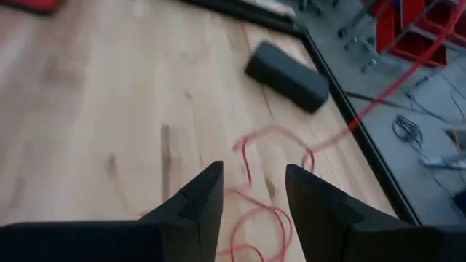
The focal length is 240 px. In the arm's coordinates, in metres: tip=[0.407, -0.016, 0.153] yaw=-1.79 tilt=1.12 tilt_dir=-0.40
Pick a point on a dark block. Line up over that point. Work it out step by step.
Dark block: pixel (272, 68)
Where the gripper would land: (186, 257)
Gap right in the picture ≈ 0.099 m
Gap up in the picture ≈ 0.298 m
Picture right, in the arm's axes = (cos(yaw), sin(yaw)) = (cos(-1.79), sin(-1.79)) = (-0.217, -0.976)
Picture up, in the arm's axes = (-sin(yaw), cos(yaw)) = (0.976, -0.217)
Move = gap right · picture right + gap up · picture up = 0.099 · (-0.217, -0.976) + 0.298 · (0.976, -0.217) = (0.269, -0.161) m
New position = tip + move = (0.407, -0.016) + (0.269, -0.161) = (0.676, -0.177) m
Length of the move = √(0.269² + (-0.161)²) = 0.313 m
Lined up already (within 0.02 m)? 0.313 ≥ 0.02, so no
